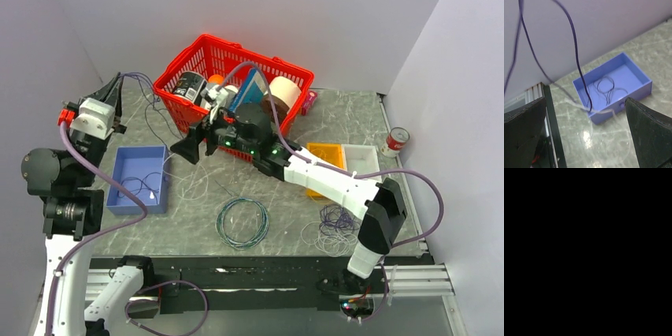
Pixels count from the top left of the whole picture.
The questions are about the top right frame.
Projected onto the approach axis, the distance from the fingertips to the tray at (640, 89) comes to 175 millimetres.
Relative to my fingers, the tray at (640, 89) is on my right.
